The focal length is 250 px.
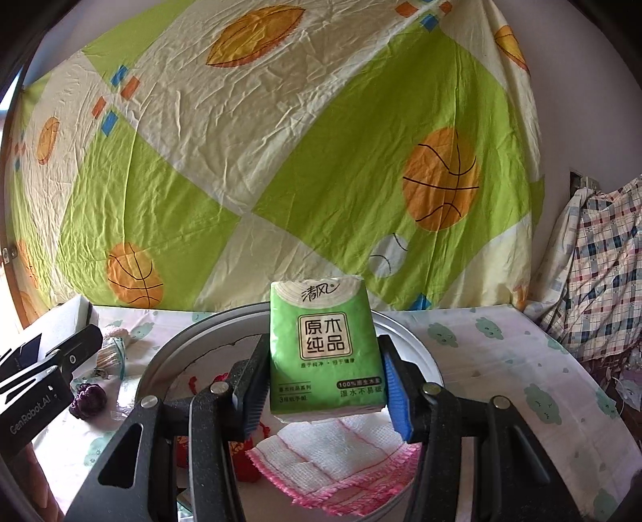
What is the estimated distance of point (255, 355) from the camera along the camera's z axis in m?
0.096

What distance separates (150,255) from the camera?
0.344 metres

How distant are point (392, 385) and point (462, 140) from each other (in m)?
0.376

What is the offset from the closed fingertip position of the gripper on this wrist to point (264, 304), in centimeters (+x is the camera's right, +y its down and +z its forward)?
(-7.7, -0.1, 18.0)

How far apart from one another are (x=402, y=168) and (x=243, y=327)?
31.4 centimetres

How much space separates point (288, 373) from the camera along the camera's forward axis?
0.094 meters

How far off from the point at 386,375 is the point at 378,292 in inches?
12.06

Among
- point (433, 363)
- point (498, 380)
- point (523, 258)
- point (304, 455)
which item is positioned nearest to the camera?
point (304, 455)

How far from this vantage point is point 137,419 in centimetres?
5.1

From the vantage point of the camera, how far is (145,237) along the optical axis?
0.328 m

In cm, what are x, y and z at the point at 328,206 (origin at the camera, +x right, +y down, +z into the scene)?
(0.7, -10.3, 35.1)

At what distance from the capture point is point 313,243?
373 mm

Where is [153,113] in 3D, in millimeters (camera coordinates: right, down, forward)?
(-266, -255, 251)

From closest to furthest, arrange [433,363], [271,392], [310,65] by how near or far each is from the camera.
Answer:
[271,392] < [433,363] < [310,65]

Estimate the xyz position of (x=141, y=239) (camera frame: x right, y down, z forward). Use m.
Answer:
(-0.307, -0.062, 0.329)

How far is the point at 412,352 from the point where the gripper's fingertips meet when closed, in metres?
0.142

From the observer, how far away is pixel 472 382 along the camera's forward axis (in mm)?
233

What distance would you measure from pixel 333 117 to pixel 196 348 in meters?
0.342

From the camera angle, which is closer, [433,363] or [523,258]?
[433,363]

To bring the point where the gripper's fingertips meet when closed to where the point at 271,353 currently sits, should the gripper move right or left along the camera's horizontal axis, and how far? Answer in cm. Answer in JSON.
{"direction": "left", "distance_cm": 2.4}

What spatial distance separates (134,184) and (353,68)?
0.377 m

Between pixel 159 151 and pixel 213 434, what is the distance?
0.390 metres

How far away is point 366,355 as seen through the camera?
9.8 centimetres

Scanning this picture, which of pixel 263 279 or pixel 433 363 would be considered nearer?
pixel 433 363

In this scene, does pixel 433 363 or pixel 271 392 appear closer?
pixel 271 392

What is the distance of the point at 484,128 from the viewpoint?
28.1 centimetres

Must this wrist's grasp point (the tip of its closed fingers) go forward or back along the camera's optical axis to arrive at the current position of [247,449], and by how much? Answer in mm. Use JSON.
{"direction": "forward", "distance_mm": 24}
